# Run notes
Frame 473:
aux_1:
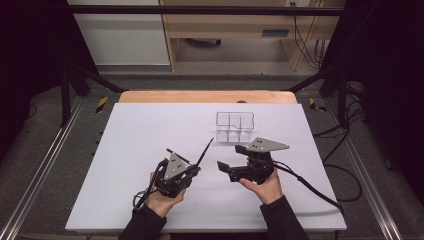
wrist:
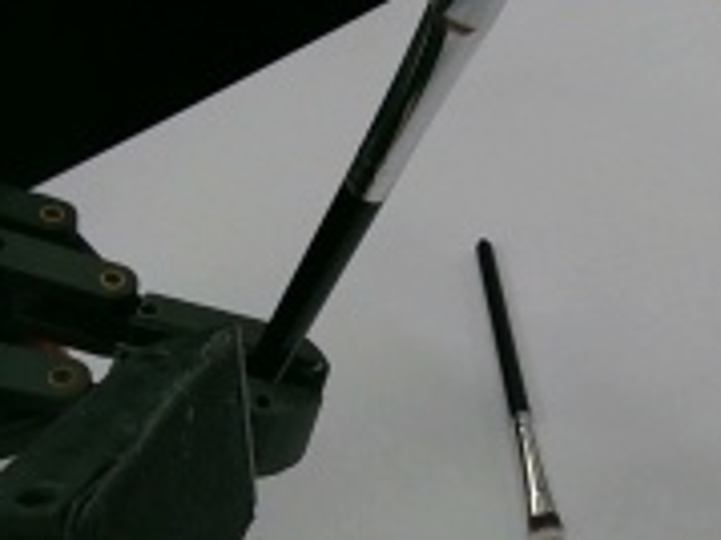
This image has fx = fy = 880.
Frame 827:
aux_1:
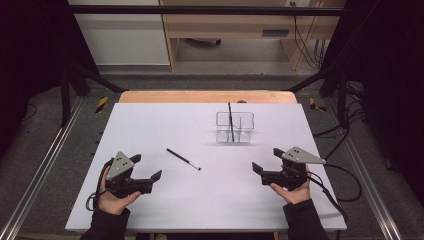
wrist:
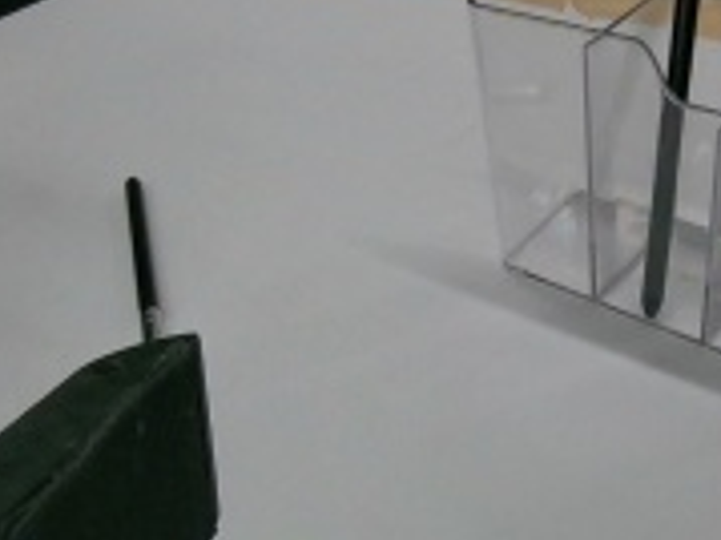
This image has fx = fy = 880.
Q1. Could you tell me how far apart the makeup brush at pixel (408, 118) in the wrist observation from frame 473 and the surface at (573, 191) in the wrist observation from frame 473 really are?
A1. 0.264 m

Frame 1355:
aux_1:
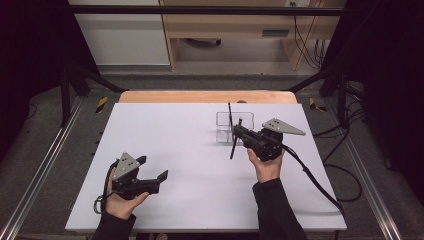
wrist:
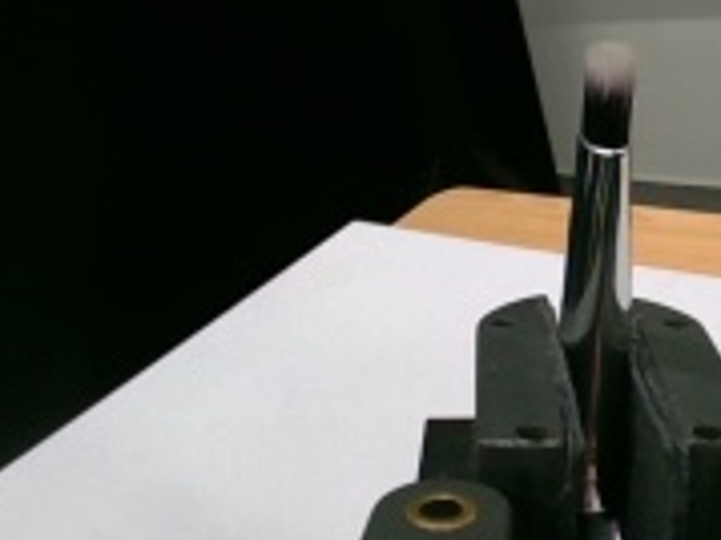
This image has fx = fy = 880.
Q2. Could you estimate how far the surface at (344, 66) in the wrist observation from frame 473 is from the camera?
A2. 0.544 m

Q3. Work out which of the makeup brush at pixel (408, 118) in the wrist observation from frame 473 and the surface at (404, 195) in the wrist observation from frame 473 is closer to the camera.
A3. the makeup brush at pixel (408, 118) in the wrist observation from frame 473

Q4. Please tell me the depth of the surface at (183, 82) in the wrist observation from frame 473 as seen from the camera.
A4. 1.327 m

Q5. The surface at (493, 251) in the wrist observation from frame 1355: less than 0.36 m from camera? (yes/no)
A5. no

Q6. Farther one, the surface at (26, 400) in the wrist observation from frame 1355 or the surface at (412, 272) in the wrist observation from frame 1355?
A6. the surface at (26, 400) in the wrist observation from frame 1355

